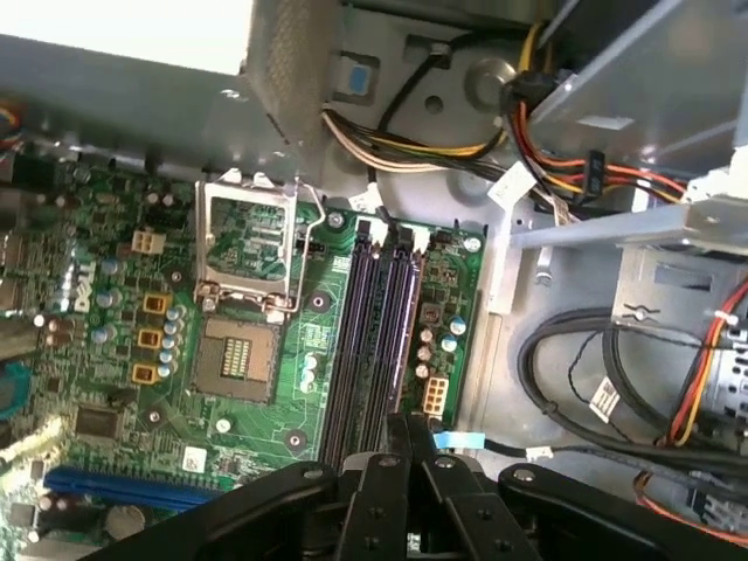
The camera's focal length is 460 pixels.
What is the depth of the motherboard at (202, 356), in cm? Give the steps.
True size: about 23.3 cm
Edges: (25, 356), (468, 356)
Size in pixels = 468 - 25 = 443 px
Depth = focal length * true size / size in pixels = 460 * 23.3 / 443 = 24.2 cm
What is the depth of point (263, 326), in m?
0.238
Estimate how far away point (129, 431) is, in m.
0.243
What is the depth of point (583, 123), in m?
0.189
